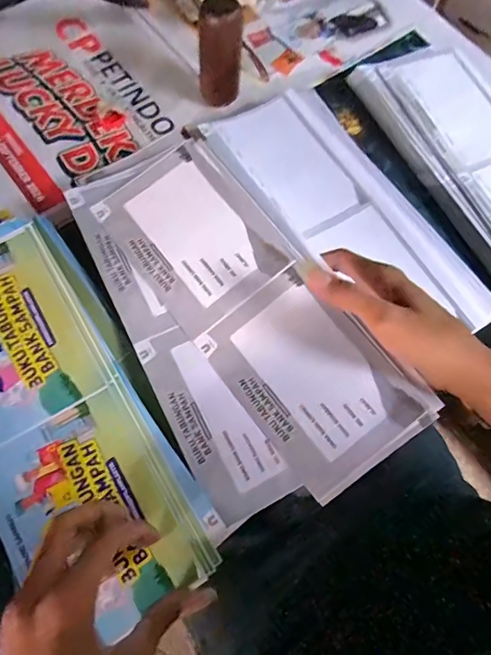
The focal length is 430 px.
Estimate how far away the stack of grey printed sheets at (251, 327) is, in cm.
35.4
